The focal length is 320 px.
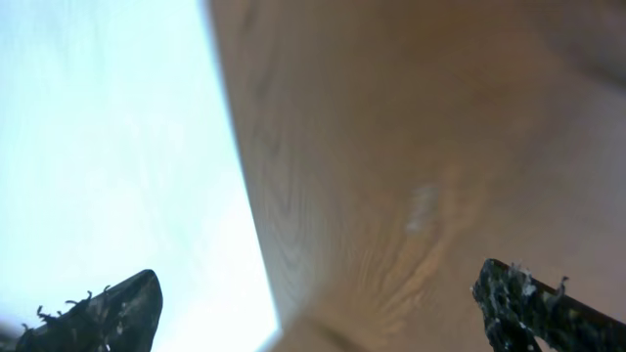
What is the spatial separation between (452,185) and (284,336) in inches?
45.61

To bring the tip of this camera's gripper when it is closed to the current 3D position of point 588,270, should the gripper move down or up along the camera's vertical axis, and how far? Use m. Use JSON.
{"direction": "down", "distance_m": 0.038}

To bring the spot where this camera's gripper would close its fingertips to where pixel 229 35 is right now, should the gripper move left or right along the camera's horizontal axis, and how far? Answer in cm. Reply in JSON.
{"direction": "left", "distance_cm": 9.2}

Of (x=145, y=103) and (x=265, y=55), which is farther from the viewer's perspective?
(x=145, y=103)

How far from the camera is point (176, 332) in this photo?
0.703 metres

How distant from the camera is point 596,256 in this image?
0.228m

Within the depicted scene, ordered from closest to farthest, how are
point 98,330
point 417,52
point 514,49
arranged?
point 98,330 < point 514,49 < point 417,52

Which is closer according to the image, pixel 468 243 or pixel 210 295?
pixel 468 243

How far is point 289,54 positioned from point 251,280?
2.308ft

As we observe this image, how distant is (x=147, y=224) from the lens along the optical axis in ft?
1.581

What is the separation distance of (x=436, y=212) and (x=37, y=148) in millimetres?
407

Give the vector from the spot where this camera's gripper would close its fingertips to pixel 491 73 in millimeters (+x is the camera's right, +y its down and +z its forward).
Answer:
(116, -99, 106)

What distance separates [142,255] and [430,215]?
0.443 meters

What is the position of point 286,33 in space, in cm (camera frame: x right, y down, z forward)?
(-2.3, -13.3, 29.9)

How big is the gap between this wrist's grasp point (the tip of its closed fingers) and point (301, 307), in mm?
839

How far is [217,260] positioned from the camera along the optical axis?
686mm

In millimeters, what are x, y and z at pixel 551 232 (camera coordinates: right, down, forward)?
(184, 44, 239)

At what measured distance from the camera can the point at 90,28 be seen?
1.002 feet

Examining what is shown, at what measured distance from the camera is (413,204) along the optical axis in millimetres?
324

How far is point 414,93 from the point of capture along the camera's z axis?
247 millimetres

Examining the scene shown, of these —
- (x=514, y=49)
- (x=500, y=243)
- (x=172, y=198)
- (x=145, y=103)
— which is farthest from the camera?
(x=172, y=198)

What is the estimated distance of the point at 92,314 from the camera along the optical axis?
0.068 m

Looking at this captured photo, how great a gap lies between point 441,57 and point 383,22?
49mm

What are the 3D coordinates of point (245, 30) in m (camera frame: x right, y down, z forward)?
(-0.068, -0.152, 0.334)

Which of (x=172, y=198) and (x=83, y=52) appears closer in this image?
(x=83, y=52)

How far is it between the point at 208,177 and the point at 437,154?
0.389 metres

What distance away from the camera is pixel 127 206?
439mm
